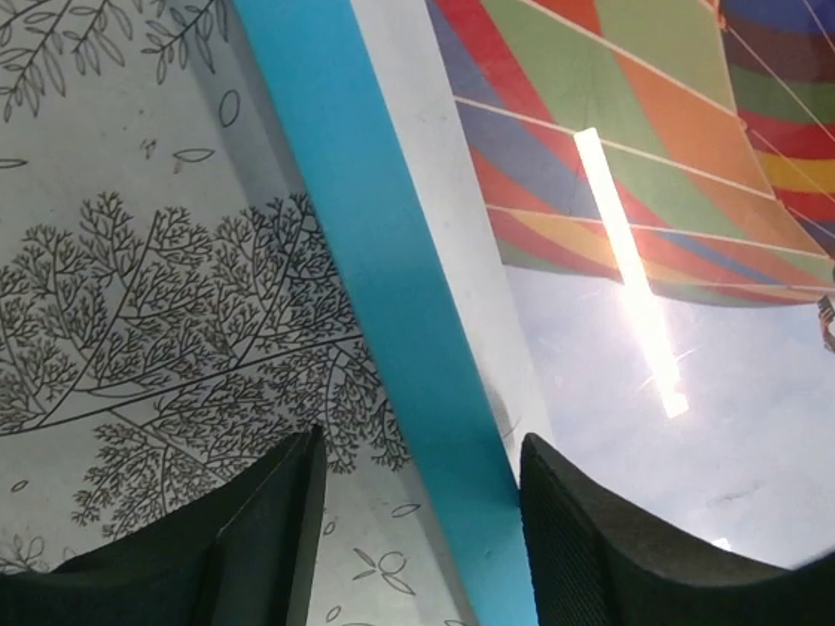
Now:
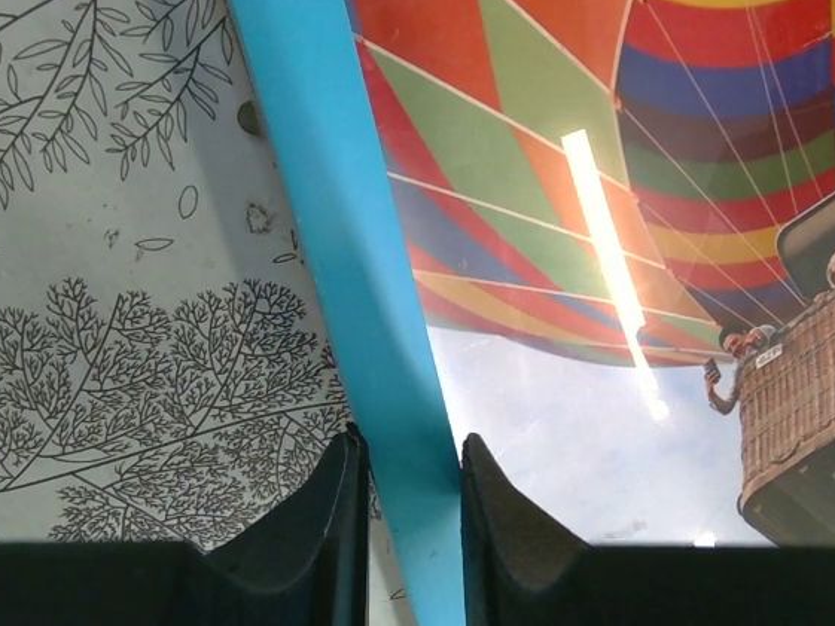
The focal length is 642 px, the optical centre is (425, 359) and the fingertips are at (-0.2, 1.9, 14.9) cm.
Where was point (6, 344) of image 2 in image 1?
[38, 265]
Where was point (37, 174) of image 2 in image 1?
[69, 77]
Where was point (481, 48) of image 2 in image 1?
out of view
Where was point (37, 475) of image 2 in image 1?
[72, 411]
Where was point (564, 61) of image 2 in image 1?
out of view
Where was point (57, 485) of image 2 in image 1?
[93, 422]
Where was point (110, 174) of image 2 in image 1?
[147, 78]
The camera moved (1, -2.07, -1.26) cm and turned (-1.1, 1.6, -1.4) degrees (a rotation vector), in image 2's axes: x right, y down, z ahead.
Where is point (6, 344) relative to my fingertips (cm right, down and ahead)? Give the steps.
In image 1: (38, 265)
Lens distortion: small
With the camera's turn undone = (38, 265) rotated by (1.1, -1.6, 1.4) degrees = (14, 241)
Shift in y = 241 - 344 = -103 px
Pixels from centre = 241 - 359 = -118 px
Depth = (focal length * move down - pixels from centre * move ahead) / shift = (642 * (-2.07) - (-118) * (-1.26)) / (-103) = (-1328.94 - 148.68) / (-103) = -1477.62 / (-103) = 14.3 cm
Right of the camera = (x - centre x) * depth / focal length = (6 - 425) * 14.3 / 642 = -9.3 cm
Down from the camera = (y - centre y) * depth / focal length = (344 - 359) * 14.3 / 642 = -0.3 cm
Offset = (right, down, depth) - fingertips = (-9.3, -0.3, 14.3) - (-0.2, 1.9, 14.9) = (-9.1, -2.2, -0.6) cm
Between the fingers? no
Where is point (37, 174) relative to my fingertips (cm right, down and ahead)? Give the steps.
In image 1: (69, 77)
Lens distortion: small
With the camera's turn undone = (69, 77) rotated by (1.1, -1.6, 1.4) degrees = (49, 48)
Shift in y = 48 - 174 = -126 px
Pixels from centre = 48 - 359 = -311 px
Depth = (focal length * move down - pixels from centre * move ahead) / shift = (642 * (-2.07) - (-311) * (-1.26)) / (-126) = (-1328.94 - 391.86) / (-126) = -1720.8 / (-126) = 13.7 cm
Right of the camera = (x - centre x) * depth / focal length = (37 - 425) * 13.7 / 642 = -8.3 cm
Down from the camera = (y - centre y) * depth / focal length = (174 - 359) * 13.7 / 642 = -3.9 cm
Offset = (right, down, depth) - fingertips = (-8.3, -3.9, 13.7) - (-0.2, 1.9, 14.9) = (-8.1, -5.8, -1.2) cm
Between the fingers? no
